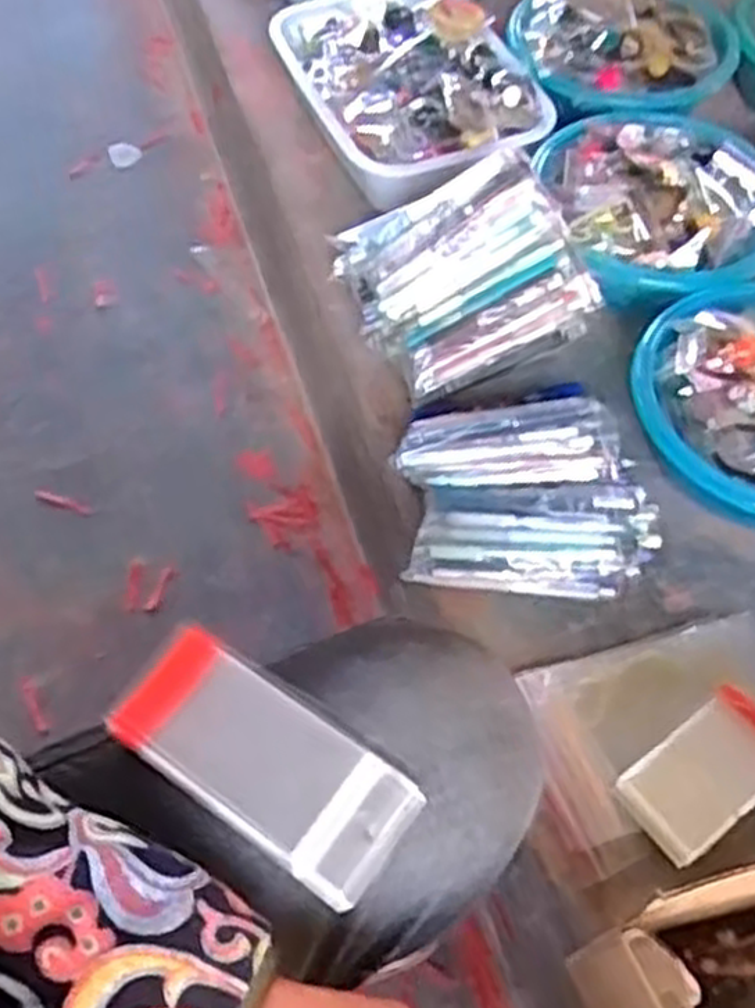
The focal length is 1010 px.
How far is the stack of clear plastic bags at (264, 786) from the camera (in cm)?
39.6
